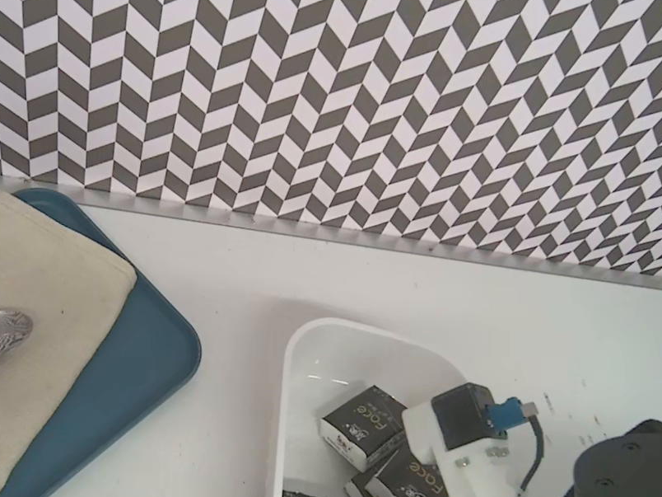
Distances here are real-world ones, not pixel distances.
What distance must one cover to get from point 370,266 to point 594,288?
0.30 m

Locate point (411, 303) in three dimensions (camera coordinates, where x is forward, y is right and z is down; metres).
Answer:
(0.609, 0.076, 0.056)

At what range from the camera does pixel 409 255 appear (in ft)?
2.11

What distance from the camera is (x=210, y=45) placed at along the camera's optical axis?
0.43 meters

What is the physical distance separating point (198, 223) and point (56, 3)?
0.22m

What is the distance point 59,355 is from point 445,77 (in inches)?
15.18

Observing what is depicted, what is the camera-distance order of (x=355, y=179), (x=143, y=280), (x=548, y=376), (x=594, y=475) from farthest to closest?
(x=548, y=376) → (x=355, y=179) → (x=143, y=280) → (x=594, y=475)

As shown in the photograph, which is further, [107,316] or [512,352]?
[512,352]

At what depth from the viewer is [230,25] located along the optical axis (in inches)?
16.82

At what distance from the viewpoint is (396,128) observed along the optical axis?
0.54 meters

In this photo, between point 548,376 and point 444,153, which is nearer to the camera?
point 444,153

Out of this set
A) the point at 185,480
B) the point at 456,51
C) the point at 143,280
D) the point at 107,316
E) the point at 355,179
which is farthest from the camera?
the point at 355,179

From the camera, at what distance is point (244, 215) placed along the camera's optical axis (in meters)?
0.57

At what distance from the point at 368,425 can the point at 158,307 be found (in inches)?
7.59

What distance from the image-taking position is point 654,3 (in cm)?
51.7

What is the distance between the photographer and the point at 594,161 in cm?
63.6

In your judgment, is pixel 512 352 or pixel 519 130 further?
pixel 512 352

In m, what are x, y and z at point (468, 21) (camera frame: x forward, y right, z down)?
(0.484, 0.099, -0.164)

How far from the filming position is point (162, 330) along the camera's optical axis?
0.45m

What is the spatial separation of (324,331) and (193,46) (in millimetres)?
236

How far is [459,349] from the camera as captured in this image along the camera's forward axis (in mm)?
599

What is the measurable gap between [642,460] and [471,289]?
16.37 inches

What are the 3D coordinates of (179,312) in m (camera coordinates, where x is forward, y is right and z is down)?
(0.452, -0.130, 0.052)
